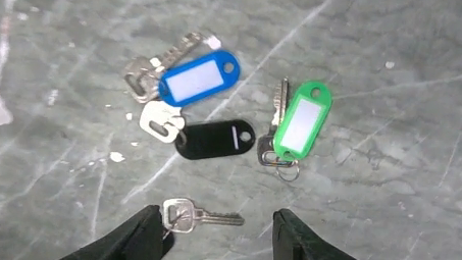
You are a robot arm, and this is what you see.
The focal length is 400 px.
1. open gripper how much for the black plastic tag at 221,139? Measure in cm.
2.1 centimeters
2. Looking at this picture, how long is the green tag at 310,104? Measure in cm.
4.9 centimeters
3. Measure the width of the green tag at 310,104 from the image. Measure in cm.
2.1 centimeters
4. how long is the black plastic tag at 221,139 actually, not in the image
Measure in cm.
4.8 centimeters
